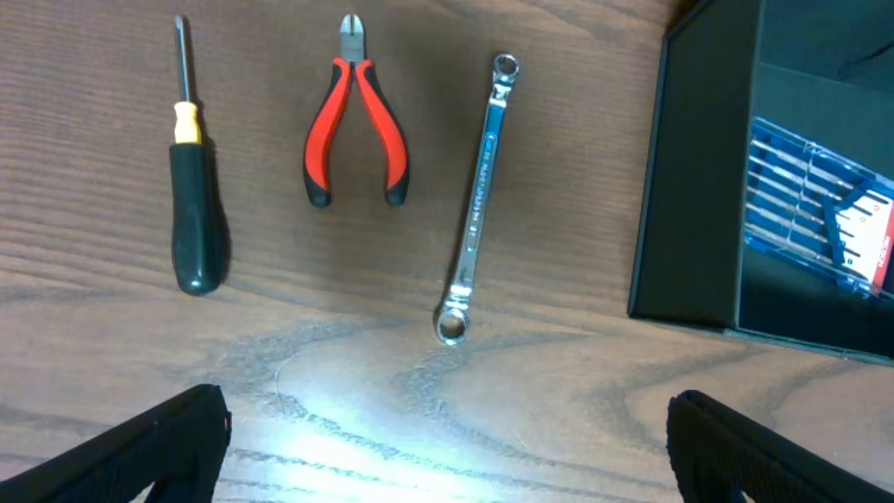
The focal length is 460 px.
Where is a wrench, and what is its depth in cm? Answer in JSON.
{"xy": [477, 194], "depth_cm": 25.2}
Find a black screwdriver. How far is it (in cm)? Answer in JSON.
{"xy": [193, 182], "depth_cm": 22.3}
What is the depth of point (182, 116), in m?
0.23
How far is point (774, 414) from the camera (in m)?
0.27
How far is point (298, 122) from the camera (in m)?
0.25
